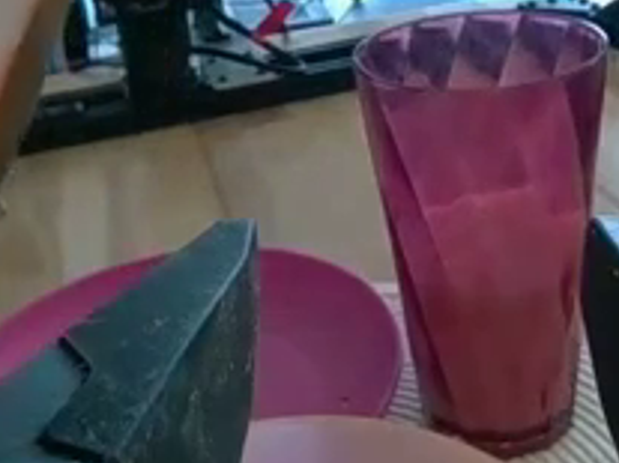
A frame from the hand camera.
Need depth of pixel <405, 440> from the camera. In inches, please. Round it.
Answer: I'd estimate 12 inches.
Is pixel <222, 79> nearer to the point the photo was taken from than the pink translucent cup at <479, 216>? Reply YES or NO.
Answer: NO.
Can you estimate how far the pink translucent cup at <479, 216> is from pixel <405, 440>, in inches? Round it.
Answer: The distance is about 3 inches.
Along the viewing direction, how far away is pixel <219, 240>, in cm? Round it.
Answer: Estimated at 10 centimeters.
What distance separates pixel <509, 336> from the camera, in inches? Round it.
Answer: Roughly 14 inches.
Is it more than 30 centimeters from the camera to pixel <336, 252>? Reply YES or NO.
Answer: YES.
